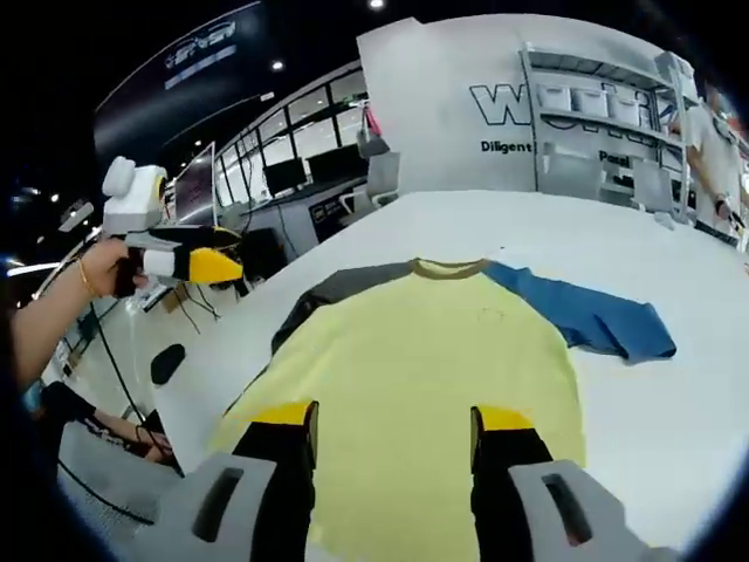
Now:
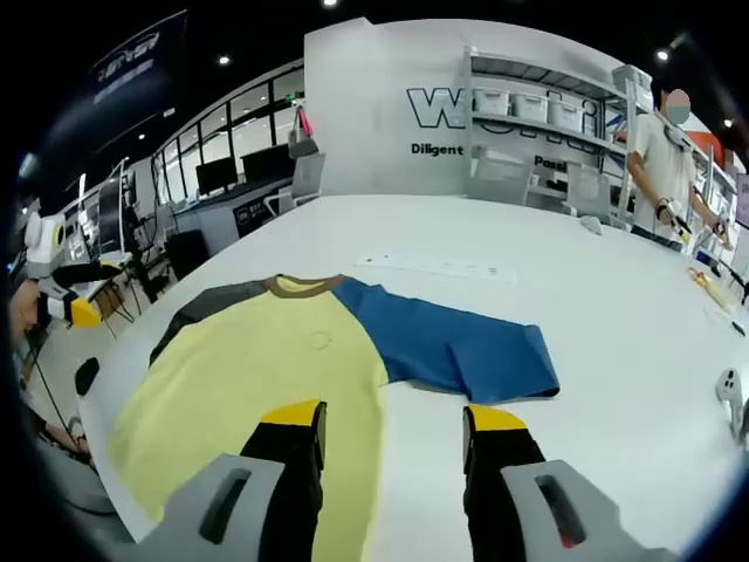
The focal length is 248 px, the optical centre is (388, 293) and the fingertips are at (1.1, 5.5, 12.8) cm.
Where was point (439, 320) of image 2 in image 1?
[584, 297]
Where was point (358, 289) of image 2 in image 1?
[508, 272]
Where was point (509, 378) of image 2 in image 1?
[644, 342]
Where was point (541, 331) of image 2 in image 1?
[654, 307]
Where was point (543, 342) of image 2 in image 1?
[657, 315]
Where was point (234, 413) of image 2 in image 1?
[405, 392]
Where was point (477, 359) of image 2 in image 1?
[621, 328]
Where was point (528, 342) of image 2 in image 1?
[648, 315]
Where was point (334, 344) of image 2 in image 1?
[507, 319]
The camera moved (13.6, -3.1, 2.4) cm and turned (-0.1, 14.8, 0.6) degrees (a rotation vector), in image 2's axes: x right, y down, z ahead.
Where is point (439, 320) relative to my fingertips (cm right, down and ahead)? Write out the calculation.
Same point in image 1: (584, 297)
Lens distortion: too large to triangulate
Estimated depth ~ 31.0 cm
Right of the camera = (x - centre x) * depth / focal length = (439 - 388) * 31.0 / 248 = 6.4 cm
Down from the camera = (y - centre y) * depth / focal length = (320 - 293) * 31.0 / 248 = 3.4 cm
From the fingertips = (right, down, depth) - fingertips = (6.4, 3.4, 31.0) - (1.1, 5.5, 12.8) = (5.3, -2.1, 18.2) cm
Would closing now pinch that exact spot? no
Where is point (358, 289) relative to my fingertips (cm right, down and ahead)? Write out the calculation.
Same point in image 1: (508, 272)
Lens distortion: too large to triangulate
Estimated depth ~ 37.3 cm
Right of the camera = (x - centre x) * depth / focal length = (358 - 388) * 37.3 / 248 = -4.5 cm
Down from the camera = (y - centre y) * depth / focal length = (289 - 293) * 37.3 / 248 = -0.6 cm
From the fingertips = (right, down, depth) - fingertips = (-4.5, -0.6, 37.3) - (1.1, 5.5, 12.8) = (-5.6, -6.1, 24.5) cm
Would closing now pinch that exact spot? no
